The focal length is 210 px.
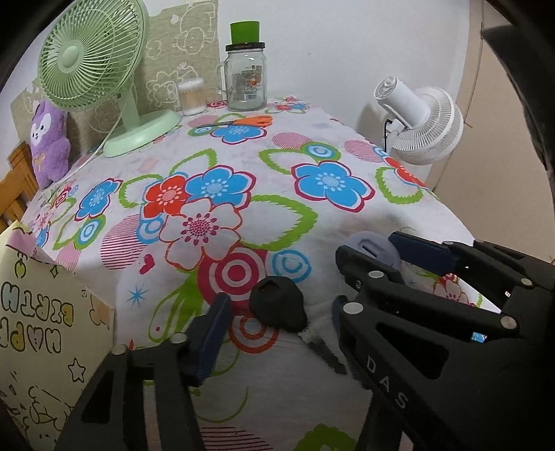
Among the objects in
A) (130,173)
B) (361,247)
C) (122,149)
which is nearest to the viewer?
(361,247)

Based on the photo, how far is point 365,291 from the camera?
0.265ft

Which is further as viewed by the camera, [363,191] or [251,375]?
[363,191]

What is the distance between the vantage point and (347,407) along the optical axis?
0.281 feet

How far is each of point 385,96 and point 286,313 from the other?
58.4cm

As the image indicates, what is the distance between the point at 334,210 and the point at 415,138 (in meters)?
0.52

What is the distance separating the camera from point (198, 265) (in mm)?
141

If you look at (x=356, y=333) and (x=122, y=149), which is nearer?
(x=356, y=333)

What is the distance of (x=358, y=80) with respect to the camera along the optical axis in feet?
1.59

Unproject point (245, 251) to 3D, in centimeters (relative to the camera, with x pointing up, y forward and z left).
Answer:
(-0.6, 14.9, 2.4)

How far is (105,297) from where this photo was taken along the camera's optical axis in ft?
0.39

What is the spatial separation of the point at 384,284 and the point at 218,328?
0.242ft

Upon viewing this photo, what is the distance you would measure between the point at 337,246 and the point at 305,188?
69 millimetres

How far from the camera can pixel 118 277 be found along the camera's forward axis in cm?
13.2

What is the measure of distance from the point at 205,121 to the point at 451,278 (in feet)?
1.35

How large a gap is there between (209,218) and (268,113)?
0.879 ft

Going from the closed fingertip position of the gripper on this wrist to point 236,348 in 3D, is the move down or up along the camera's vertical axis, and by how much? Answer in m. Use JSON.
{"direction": "down", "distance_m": 0.025}

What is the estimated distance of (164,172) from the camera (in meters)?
0.22

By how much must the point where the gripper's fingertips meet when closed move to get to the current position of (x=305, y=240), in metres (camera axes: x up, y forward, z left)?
(0.036, 0.025, -0.019)

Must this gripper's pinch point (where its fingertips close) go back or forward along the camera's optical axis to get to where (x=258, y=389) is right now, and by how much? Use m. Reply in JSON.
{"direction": "back", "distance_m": 0.037}

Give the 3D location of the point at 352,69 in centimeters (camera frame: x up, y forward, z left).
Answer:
(51.3, 44.9, -21.6)

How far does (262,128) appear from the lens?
0.29m

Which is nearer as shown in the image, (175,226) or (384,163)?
(175,226)

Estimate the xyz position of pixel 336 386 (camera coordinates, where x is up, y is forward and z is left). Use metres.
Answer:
(-0.079, 0.094, -0.031)

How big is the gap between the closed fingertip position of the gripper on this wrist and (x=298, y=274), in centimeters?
2.0

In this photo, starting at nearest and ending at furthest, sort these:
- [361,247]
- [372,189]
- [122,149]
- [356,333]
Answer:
[356,333], [361,247], [372,189], [122,149]

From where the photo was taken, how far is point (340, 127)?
29.8 centimetres
